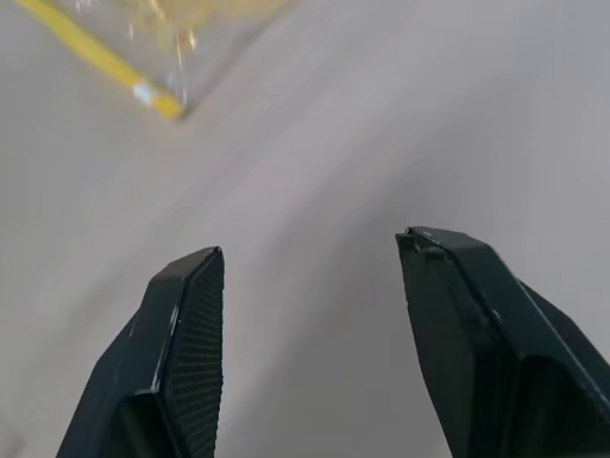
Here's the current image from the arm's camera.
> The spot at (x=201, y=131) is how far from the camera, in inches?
About 8.1 inches from the camera.
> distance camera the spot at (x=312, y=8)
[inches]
9.2 inches from the camera.
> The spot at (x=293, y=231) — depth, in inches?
Approximately 6.9 inches.
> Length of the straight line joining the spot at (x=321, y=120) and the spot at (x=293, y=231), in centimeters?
It comes to 5.9 centimeters.
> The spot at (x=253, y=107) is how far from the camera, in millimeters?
Roughly 212 millimeters from the viewpoint.
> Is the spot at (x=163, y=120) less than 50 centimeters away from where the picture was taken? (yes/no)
Yes.
